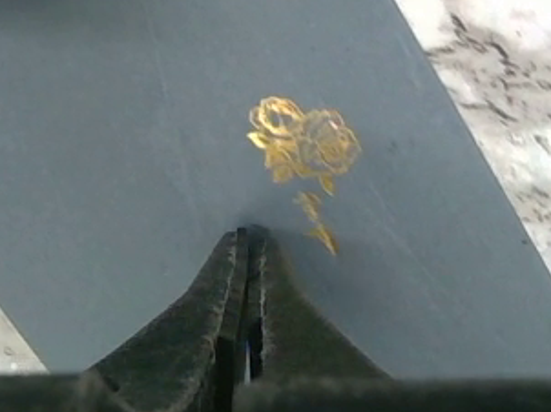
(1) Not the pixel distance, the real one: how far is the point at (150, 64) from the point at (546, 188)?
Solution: 0.083 m
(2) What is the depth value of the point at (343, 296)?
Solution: 0.156 m
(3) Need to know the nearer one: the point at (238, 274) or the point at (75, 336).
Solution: the point at (238, 274)
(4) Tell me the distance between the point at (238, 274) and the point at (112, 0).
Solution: 0.060 m
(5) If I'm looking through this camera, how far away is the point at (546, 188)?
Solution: 0.142 m
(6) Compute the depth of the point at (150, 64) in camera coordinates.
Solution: 0.143 m
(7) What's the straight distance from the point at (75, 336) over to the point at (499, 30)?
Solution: 0.115 m
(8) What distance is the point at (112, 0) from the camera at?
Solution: 0.140 m
